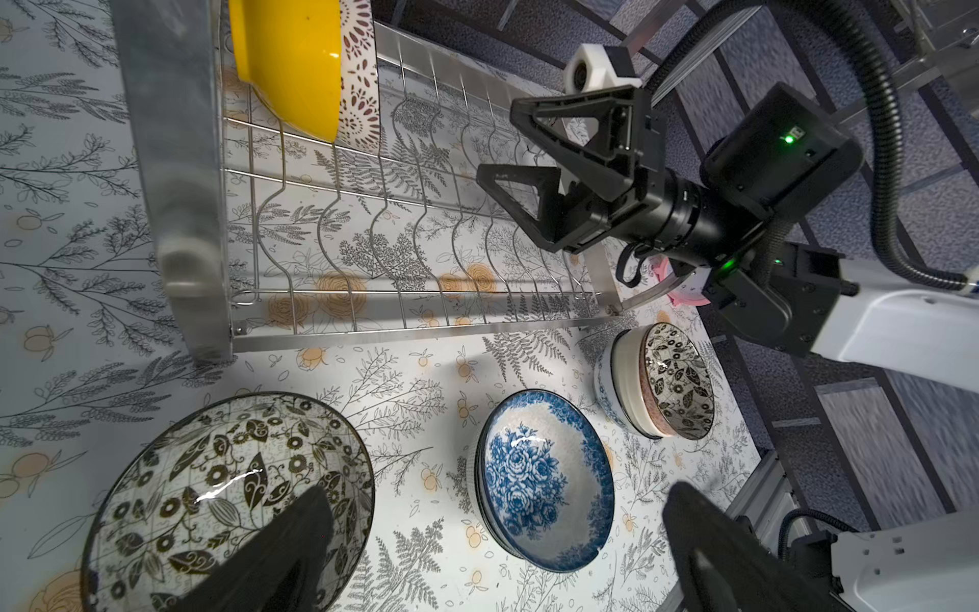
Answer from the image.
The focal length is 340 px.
I need to point straight at the yellow bowl at 287,32. How much left/right, how much up/down? Measure in inches. Answer in a sentence.
Move the gripper 5.0 inches to the left and 5.2 inches up.
To grab the dish rack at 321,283, do I steer left or right? Tell me briefly.
Easy: left.
how far r the fingers from the glazed leaf-patterned bowl at 209,483
Measure in inches. Answer in a sentence.
Distance is 7.9 inches.
Tell me the distance from the camera to the yellow bowl at 287,32. Measure in inches. Tell me briefly.
About 8.3 inches.
For this image, determine the depth of the dish rack. Measure in inches. Tell me briefly.
Somewhere near 11.2 inches.
